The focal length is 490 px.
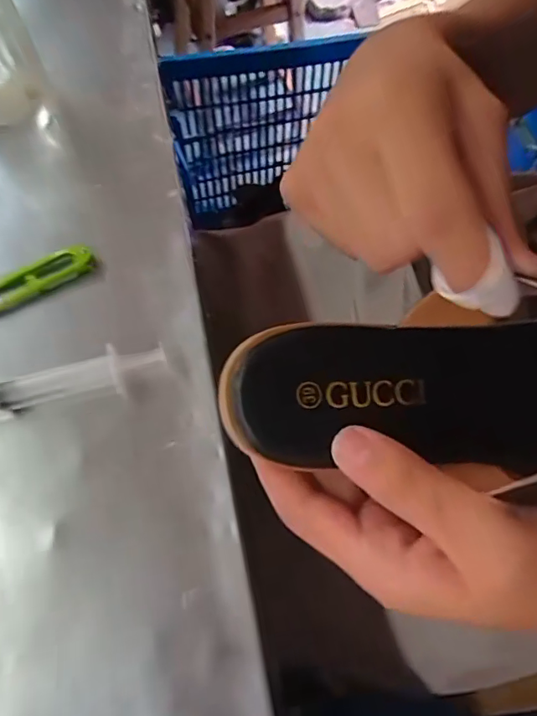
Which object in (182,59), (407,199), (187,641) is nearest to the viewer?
(407,199)

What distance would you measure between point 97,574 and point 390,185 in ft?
0.713

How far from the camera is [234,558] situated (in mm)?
246

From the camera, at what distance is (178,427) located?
0.874 ft

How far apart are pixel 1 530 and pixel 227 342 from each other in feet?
0.835

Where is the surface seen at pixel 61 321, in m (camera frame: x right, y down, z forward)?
(-0.125, -0.023, 0.284)

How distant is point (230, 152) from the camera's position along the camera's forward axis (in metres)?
1.053

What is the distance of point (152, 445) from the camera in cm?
26.1

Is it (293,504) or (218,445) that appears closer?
(293,504)

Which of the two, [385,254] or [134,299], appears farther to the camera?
[134,299]

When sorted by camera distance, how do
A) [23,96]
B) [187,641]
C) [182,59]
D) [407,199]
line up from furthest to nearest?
[182,59]
[23,96]
[187,641]
[407,199]

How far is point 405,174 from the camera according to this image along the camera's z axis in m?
0.167

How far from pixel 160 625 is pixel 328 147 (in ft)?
0.723

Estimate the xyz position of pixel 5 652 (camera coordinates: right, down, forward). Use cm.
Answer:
(-12.1, 13.4, 22.4)

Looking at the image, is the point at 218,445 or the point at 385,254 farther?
the point at 218,445

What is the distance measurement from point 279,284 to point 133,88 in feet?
0.674

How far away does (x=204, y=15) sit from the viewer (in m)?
1.199

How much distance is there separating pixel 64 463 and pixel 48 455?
10mm

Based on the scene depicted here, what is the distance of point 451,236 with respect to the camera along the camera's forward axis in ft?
0.539

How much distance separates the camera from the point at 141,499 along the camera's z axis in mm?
252

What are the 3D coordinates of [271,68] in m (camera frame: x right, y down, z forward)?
(0.001, -0.564, 0.915)

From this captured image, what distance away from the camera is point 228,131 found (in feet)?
3.276

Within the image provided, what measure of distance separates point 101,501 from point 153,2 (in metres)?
1.666
